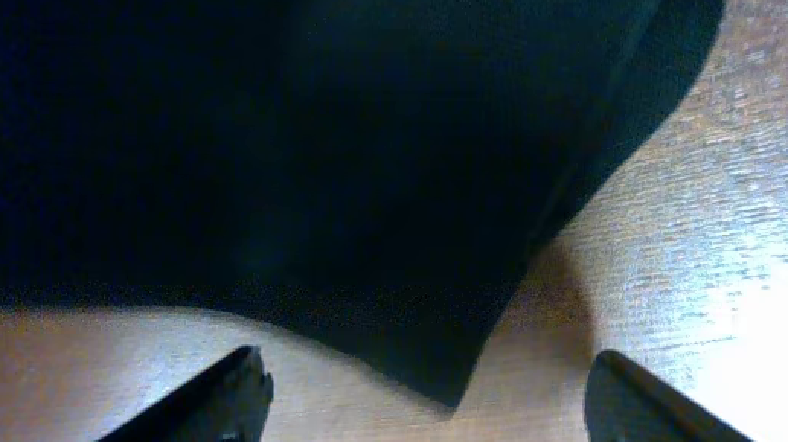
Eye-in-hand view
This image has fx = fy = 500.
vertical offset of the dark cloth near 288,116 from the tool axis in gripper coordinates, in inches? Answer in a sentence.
The up/down move of the end effector in its own frame that lines it up with the dark cloth near 288,116 is 1.7 in up.

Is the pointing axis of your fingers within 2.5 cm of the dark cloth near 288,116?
no

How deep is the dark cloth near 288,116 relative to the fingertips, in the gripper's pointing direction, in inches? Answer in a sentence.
In the gripper's forward direction, the gap from the tips to the dark cloth near 288,116 measures 1.0 in.

